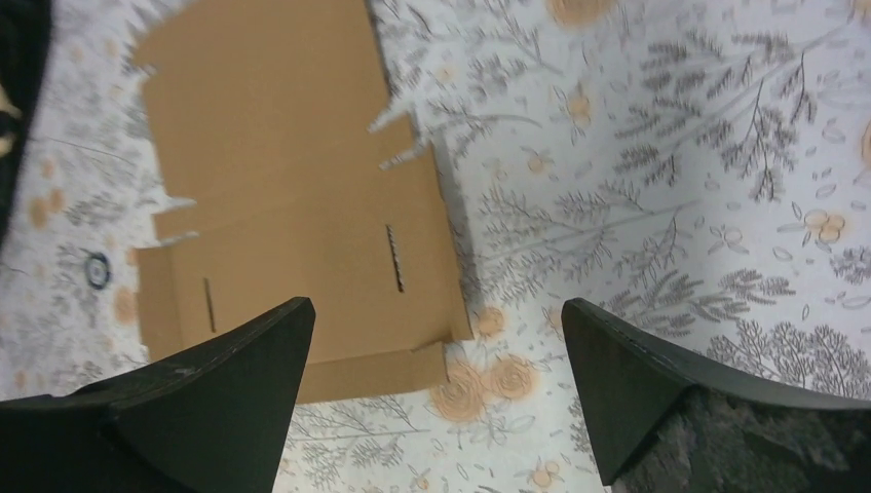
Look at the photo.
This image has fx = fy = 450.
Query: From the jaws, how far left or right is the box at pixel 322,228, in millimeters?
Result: left 91 mm
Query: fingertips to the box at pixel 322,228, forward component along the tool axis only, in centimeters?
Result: roughly 15.3 cm
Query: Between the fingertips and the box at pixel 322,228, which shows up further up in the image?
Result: the box at pixel 322,228
